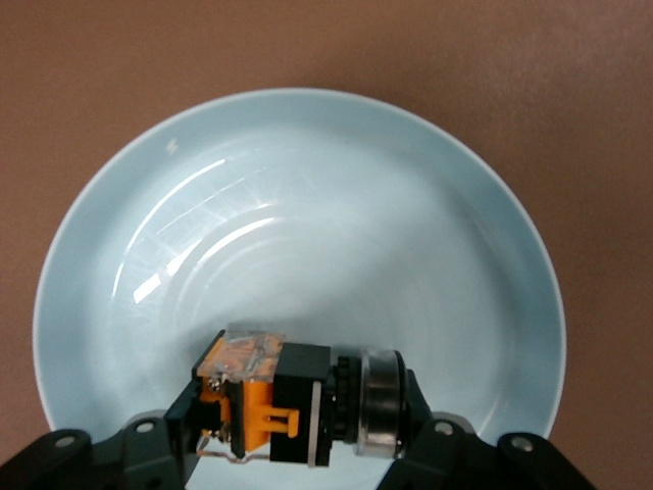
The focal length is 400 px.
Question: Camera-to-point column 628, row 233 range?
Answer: 0.147 meters

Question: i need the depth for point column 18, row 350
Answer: 0.159 meters

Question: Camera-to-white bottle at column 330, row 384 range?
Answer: I'd need a view that shows the white bottle, and this one doesn't.

